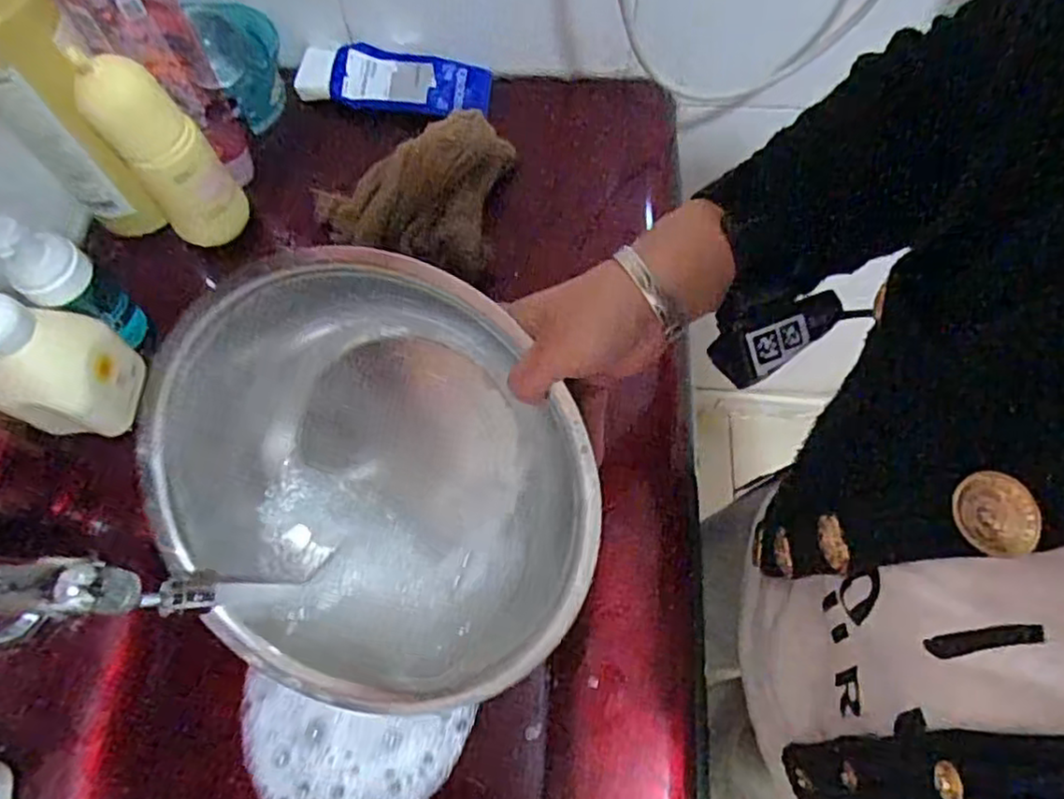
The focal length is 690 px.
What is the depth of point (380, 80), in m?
0.63
